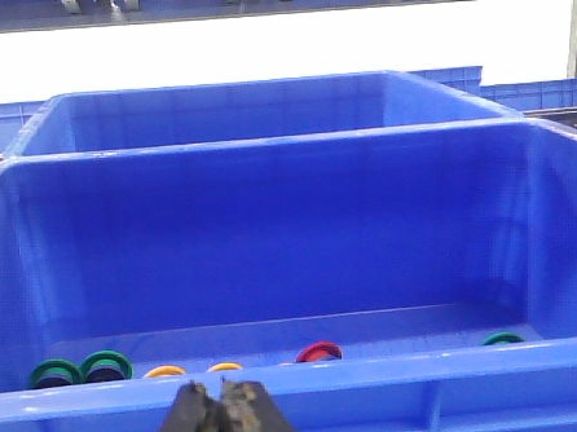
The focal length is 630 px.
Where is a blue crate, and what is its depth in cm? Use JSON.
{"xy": [82, 122], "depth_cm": 78.7}
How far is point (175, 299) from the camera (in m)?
0.54
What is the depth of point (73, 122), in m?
0.78
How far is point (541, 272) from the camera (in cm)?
50.1
